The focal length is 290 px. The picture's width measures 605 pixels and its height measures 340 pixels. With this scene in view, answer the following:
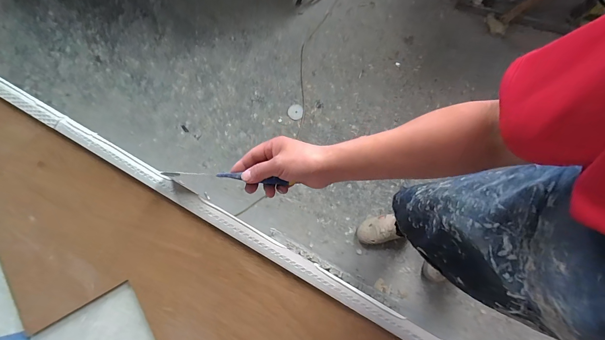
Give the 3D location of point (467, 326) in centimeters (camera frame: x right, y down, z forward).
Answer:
(72.7, 69.0, 125.5)

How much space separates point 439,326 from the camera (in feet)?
4.153

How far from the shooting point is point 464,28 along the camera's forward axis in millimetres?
1486

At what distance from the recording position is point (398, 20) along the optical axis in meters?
1.505

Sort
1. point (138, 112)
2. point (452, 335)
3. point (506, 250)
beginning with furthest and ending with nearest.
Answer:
1. point (138, 112)
2. point (452, 335)
3. point (506, 250)

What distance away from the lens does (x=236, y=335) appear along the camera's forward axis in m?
0.413

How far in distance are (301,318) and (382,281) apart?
990 millimetres

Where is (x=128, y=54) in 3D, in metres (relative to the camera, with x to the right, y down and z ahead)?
(-0.892, -0.591, 1.459)

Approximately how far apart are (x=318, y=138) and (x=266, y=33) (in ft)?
1.993

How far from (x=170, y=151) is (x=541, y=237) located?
1386 millimetres

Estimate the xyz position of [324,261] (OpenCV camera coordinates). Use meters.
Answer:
(0.091, 0.377, 1.179)

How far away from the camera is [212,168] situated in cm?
133.6

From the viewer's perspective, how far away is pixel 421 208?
78.0 centimetres

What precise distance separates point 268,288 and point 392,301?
93.8 centimetres

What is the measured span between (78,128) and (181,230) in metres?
0.236

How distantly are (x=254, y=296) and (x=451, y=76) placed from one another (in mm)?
1475

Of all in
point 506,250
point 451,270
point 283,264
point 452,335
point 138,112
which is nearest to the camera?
point 283,264

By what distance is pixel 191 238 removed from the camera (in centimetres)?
43.0

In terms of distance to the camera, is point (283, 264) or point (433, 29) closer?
point (283, 264)

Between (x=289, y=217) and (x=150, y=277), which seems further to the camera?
(x=289, y=217)

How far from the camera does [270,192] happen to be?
1.427 ft

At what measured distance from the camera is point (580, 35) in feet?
0.819

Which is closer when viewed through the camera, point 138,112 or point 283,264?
point 283,264
